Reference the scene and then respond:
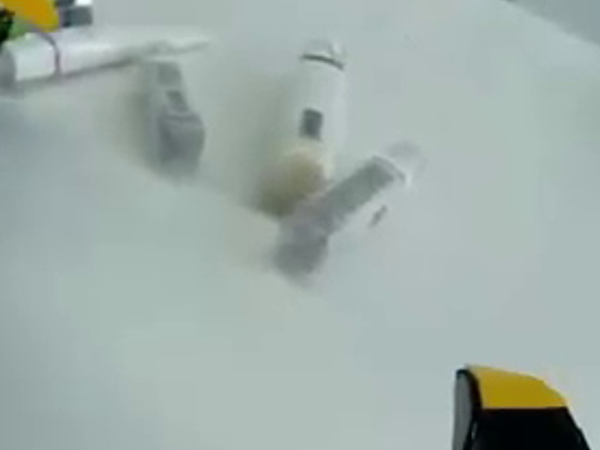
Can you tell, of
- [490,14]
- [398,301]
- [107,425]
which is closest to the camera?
[107,425]

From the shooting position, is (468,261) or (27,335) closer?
(27,335)

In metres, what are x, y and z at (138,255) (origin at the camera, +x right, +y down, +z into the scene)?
(-0.079, 0.016, 0.217)

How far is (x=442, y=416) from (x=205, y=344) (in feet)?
0.38

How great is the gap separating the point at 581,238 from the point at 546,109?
22.6 centimetres

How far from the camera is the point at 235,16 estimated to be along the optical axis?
44.8 centimetres

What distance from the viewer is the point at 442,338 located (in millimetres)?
231

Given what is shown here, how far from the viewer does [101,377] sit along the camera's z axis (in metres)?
0.17

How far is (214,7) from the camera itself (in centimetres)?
45.6

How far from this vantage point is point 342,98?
0.30 metres

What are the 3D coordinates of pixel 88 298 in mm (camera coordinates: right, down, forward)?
(-94, 36, 192)

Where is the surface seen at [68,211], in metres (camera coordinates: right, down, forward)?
(-0.121, -0.005, 0.221)

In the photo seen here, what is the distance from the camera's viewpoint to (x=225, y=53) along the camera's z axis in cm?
38.3

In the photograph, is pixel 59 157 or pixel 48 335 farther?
pixel 59 157

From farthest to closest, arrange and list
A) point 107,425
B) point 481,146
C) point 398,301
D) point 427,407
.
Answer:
point 481,146, point 398,301, point 427,407, point 107,425

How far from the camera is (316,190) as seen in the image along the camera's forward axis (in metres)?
0.25

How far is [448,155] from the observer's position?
35.4 cm

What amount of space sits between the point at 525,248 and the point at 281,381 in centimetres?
20.2

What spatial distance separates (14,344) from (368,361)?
0.16 m

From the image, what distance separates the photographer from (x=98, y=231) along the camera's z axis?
0.719 feet

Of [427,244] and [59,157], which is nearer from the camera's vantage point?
[59,157]

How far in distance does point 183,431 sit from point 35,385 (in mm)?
63

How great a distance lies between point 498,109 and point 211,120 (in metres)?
0.31
